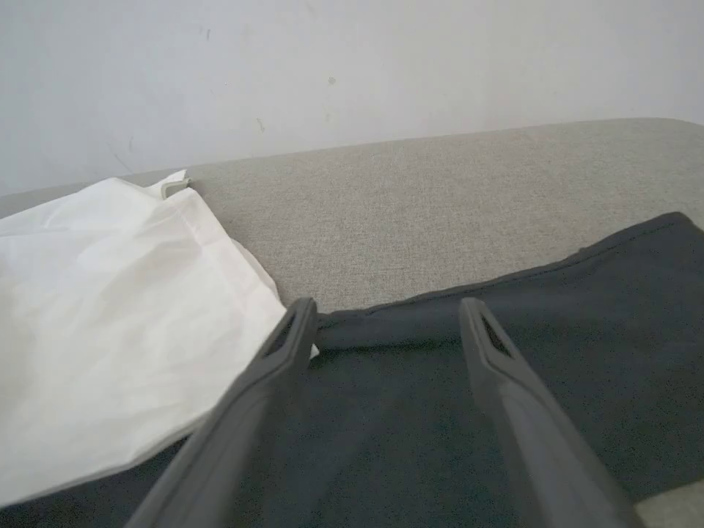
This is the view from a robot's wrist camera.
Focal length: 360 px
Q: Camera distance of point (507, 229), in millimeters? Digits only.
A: 227
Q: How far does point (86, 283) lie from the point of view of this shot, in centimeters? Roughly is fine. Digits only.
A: 23
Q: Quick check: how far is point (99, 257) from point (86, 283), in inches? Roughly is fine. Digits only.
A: 1
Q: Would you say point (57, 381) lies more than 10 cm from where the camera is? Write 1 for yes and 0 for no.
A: 1
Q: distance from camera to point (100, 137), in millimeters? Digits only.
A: 613
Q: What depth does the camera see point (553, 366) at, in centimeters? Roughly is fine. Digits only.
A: 14
